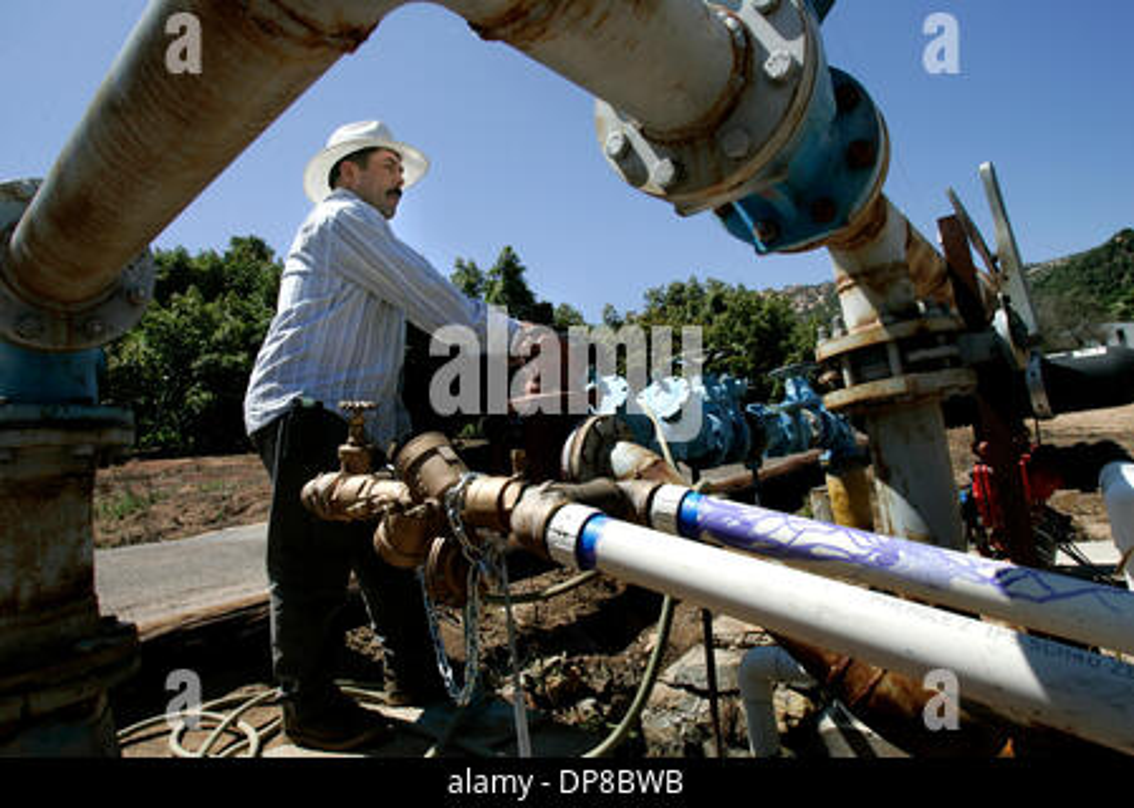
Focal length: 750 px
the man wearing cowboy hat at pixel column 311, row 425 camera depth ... 1.98 m
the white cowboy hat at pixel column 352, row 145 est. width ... 0.34 m
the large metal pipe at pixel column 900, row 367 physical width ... 0.29 m
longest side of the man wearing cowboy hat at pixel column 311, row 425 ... 1.70 m
